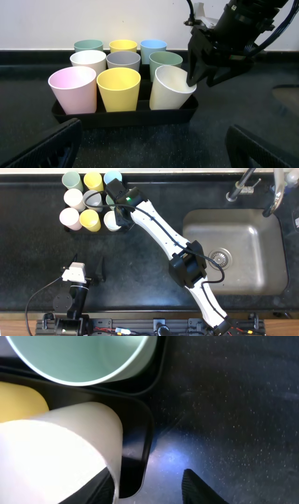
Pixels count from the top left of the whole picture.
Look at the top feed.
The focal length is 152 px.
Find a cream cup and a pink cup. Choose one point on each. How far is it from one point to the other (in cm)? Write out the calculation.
Cream cup: at (169, 91), depth: about 24.8 cm
Pink cup: at (74, 88), depth: about 22.5 cm
Gap in the image plane: about 14.5 cm
Depth gap = 24.8 - 22.5 = 2.3 cm
Total distance = sqrt(gap in the image plane^2 + depth gap^2) = sqrt(14.5^2 + 2.3^2) = 14.7 cm
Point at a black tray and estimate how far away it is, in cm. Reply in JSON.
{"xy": [124, 118], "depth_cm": 26.4}
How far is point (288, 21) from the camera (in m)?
0.161
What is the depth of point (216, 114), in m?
0.322
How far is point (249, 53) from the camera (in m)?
0.193
